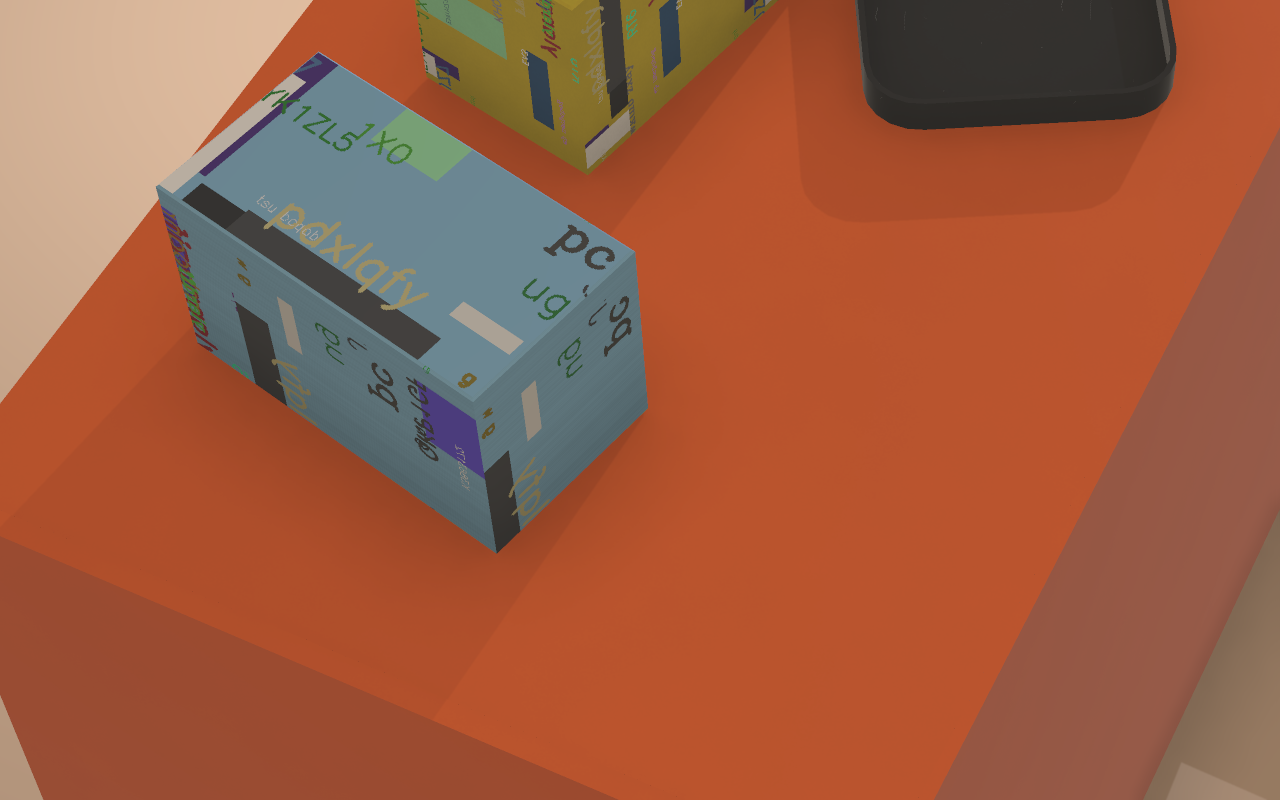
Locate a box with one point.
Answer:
(409, 298)

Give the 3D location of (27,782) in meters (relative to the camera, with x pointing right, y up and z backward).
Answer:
(-0.256, -0.160, -1.296)

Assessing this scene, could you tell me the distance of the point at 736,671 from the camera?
879 mm

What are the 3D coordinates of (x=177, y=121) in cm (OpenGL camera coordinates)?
(-22.6, 13.6, -151.7)

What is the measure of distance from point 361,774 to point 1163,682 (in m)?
0.394

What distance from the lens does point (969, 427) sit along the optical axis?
92.6 cm

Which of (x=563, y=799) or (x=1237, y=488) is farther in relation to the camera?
(x=1237, y=488)

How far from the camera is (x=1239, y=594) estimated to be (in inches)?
51.98

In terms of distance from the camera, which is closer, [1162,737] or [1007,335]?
[1007,335]

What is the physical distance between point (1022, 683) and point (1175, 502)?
17.3cm

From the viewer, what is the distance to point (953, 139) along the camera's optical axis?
3.264ft

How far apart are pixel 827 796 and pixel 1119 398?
0.162m

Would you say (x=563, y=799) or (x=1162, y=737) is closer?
(x=563, y=799)

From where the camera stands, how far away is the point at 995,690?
878 millimetres

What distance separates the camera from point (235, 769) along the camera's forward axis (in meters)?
0.969

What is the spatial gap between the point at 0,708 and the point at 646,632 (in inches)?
20.24

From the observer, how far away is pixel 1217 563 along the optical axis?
122.0cm

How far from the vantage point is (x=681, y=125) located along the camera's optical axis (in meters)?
1.005
